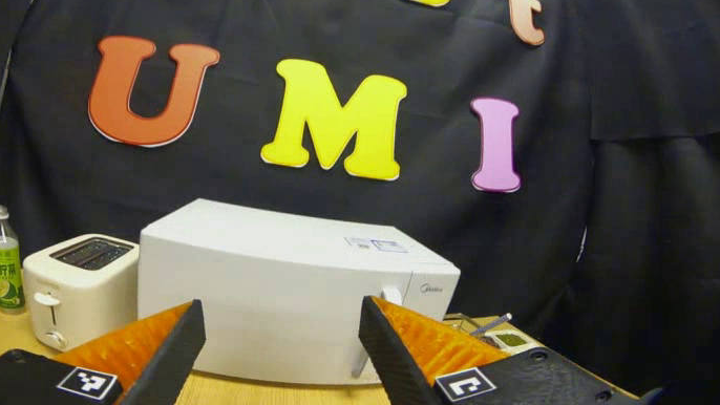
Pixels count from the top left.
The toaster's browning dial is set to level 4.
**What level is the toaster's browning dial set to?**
The toaster's browning dial is set to level 4.

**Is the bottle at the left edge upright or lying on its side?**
The bottle is upright.

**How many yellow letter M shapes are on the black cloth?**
One

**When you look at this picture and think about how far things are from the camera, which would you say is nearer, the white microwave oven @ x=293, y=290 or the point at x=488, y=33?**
the white microwave oven @ x=293, y=290

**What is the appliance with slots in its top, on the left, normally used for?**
Toasting bread

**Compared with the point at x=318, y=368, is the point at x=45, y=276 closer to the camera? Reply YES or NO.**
YES

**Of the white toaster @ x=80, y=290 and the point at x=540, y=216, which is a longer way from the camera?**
the point at x=540, y=216

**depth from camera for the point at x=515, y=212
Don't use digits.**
nine hundred ninety millimetres

